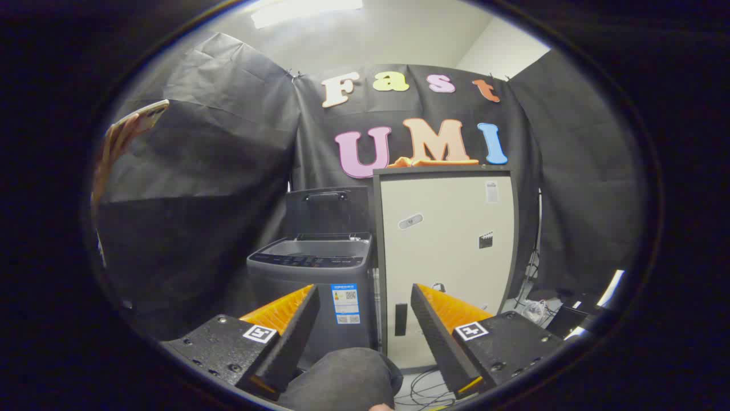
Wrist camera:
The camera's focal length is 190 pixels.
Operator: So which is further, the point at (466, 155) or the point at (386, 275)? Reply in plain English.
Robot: The point at (466, 155) is the farther one.
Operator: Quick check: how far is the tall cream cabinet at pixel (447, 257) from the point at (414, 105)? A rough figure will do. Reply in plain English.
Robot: 93 centimeters or so.
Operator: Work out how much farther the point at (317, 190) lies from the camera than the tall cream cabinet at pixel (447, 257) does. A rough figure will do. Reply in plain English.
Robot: About 32 centimeters further away.
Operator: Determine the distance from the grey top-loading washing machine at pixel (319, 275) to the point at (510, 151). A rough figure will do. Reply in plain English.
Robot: About 117 centimeters.
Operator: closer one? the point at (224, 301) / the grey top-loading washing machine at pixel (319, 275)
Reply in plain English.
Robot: The grey top-loading washing machine at pixel (319, 275) is the nearer one.
